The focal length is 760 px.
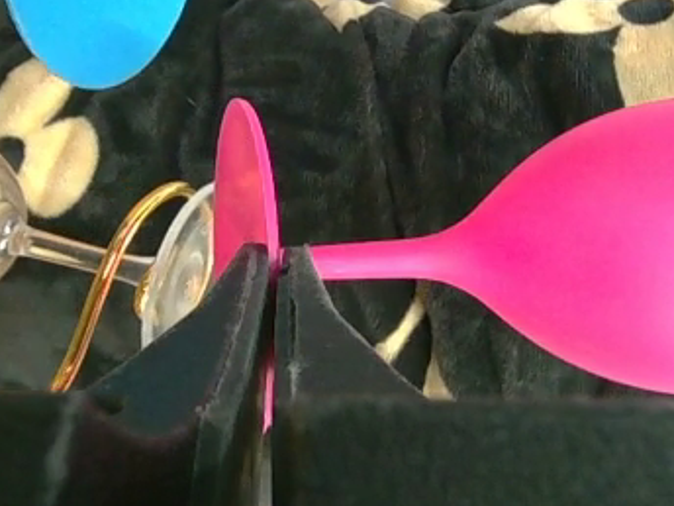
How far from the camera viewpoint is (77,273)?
37.4cm

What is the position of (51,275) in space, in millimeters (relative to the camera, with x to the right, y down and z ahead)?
(-142, 11, 377)

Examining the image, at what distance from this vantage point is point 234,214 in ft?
0.564

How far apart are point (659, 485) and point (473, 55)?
385 millimetres

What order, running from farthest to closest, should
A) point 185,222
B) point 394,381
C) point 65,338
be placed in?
point 65,338 > point 185,222 > point 394,381

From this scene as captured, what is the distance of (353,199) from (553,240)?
19.1cm

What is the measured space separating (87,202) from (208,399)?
1.032ft

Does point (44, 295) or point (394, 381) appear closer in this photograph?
point (394, 381)

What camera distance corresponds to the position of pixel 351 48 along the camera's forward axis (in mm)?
394

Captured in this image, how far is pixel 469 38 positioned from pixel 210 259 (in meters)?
0.229

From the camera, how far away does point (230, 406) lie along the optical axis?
0.252 ft

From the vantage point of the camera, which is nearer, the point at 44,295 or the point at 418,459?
the point at 418,459

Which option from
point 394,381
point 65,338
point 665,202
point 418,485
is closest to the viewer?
point 418,485

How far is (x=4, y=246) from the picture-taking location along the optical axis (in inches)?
10.37

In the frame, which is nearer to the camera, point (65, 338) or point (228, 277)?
point (228, 277)

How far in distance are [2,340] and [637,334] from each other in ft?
1.059

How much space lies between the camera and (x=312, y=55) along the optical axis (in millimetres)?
386

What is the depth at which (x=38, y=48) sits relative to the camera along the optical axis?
0.141 m

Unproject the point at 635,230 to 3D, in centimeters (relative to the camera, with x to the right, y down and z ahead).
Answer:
(6.7, -0.5, 17.4)

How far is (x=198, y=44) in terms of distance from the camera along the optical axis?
38.4 centimetres

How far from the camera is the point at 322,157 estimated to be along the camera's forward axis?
1.204 ft

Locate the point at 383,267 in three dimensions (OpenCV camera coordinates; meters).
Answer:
(0.011, 0.003, 0.182)
